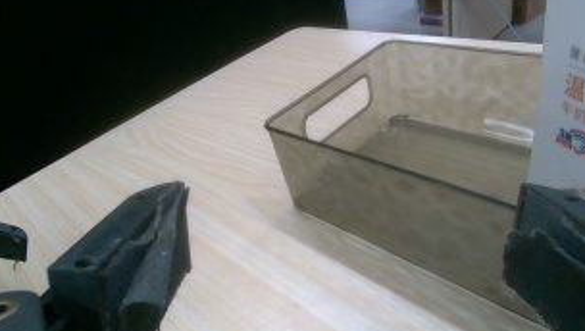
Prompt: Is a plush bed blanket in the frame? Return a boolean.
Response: False

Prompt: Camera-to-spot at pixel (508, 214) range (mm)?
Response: 178 millimeters.

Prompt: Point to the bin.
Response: (364, 166)

